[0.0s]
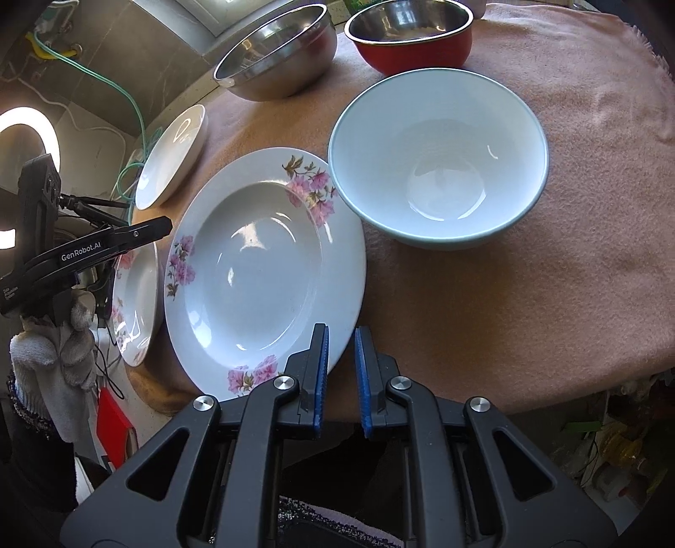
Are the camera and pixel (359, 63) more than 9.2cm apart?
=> yep
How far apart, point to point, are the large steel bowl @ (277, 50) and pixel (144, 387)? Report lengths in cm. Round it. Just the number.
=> 45
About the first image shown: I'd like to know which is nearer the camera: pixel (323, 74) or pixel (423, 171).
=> pixel (423, 171)
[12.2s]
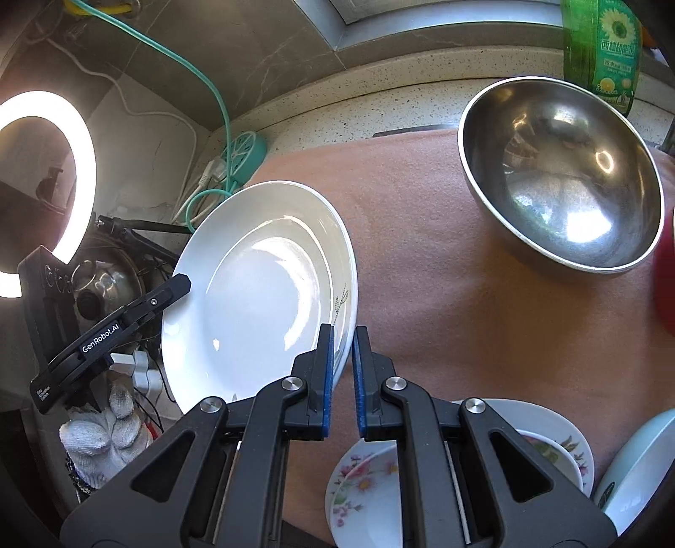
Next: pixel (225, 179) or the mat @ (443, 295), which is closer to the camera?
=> mat @ (443, 295)
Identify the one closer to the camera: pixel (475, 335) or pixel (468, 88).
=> pixel (475, 335)
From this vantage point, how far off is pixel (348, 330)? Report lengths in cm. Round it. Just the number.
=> 12
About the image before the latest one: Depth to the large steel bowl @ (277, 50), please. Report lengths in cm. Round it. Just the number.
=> 16
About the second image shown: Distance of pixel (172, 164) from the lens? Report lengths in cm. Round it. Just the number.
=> 42
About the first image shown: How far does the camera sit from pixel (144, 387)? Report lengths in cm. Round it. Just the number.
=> 27
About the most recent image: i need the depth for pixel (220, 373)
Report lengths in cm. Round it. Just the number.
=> 17
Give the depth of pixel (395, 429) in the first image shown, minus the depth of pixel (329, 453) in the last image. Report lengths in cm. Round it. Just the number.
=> -12
